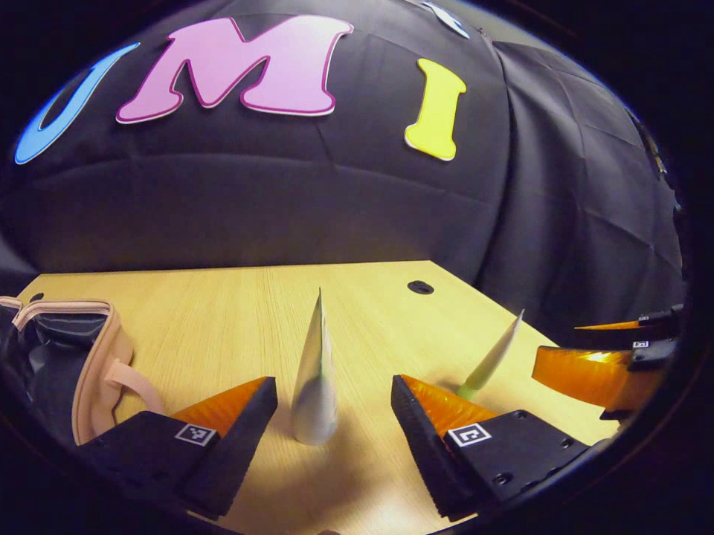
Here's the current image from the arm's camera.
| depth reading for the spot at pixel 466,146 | 44.9 cm |
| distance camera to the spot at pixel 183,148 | 24.6 cm |
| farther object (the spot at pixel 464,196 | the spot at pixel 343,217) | The spot at pixel 464,196 |
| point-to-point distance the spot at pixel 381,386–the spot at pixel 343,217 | 33.3 cm |
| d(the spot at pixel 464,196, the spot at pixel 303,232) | 39.9 cm |
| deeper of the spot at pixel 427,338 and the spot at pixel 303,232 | The spot at pixel 303,232 |
